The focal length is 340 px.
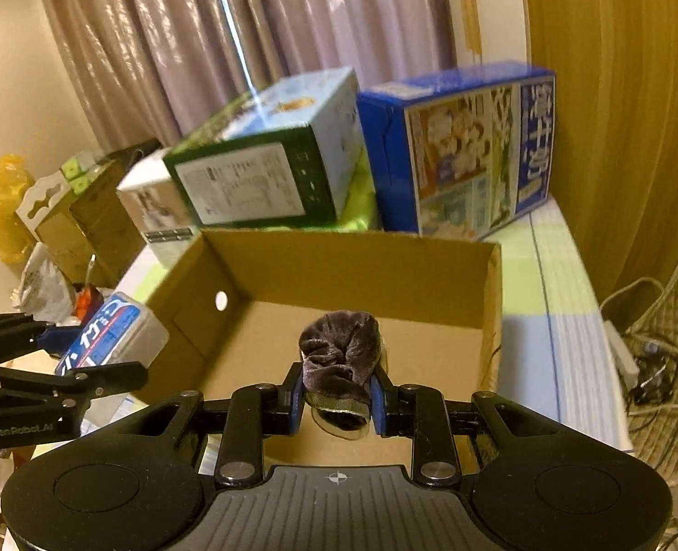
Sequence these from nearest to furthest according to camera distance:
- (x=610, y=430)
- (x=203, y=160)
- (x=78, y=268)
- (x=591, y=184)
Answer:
(x=610, y=430) < (x=203, y=160) < (x=591, y=184) < (x=78, y=268)

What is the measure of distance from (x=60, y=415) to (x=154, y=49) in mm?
1592

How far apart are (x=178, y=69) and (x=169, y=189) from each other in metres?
1.144

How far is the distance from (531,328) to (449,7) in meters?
1.160

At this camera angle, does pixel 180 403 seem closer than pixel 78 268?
Yes

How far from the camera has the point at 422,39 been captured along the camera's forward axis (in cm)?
98.0

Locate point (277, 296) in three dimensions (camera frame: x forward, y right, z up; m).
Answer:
(0.438, -0.080, -0.027)

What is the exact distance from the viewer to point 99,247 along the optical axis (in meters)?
1.018

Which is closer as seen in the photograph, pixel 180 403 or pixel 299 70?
pixel 180 403

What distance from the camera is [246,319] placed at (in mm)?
444

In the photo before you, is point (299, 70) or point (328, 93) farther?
point (299, 70)

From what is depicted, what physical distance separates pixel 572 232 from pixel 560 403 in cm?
44.1

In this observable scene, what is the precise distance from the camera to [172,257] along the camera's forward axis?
54.3 cm

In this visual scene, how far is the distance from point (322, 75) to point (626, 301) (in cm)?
84.1

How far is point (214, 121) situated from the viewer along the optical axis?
0.403 metres

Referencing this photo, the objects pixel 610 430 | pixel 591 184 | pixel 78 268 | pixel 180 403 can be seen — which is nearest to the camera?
pixel 180 403

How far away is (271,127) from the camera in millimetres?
323

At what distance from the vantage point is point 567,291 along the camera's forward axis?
0.366 meters

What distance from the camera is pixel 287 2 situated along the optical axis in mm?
953

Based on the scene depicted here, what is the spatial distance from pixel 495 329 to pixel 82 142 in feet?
6.984

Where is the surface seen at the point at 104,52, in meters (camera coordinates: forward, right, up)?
(1.104, -1.139, 1.106)

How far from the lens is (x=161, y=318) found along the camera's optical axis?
0.336 m

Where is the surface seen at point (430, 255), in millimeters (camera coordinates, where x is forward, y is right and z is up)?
(307, 84, 18)
